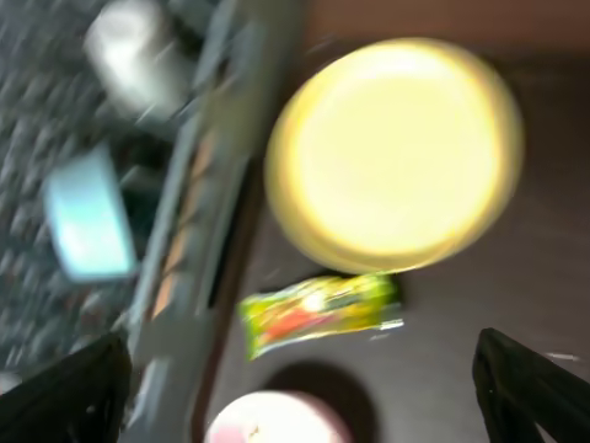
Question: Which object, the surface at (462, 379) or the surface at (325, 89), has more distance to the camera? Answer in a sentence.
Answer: Of the surface at (462, 379) and the surface at (325, 89), the camera is farther from the surface at (325, 89).

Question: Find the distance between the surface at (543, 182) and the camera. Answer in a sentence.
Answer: The distance from the camera to the surface at (543, 182) is 28.1 cm.

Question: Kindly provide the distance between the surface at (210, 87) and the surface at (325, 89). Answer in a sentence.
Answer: Measured point to point, the surface at (210, 87) and the surface at (325, 89) are 10.2 cm apart.

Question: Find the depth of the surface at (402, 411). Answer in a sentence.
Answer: In this image, the depth of the surface at (402, 411) is roughly 30.0 cm.

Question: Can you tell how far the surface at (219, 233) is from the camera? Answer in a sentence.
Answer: From where the picture was taken, the surface at (219, 233) is about 34.8 cm away.

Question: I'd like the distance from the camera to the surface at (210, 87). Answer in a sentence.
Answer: From where the picture was taken, the surface at (210, 87) is about 30.1 cm away.

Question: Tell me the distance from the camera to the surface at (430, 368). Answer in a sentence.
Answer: Measured from the camera, the surface at (430, 368) is 29.5 cm away.

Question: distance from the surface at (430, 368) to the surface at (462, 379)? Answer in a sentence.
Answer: Measured in 3D, the distance from the surface at (430, 368) to the surface at (462, 379) is 2.3 cm.

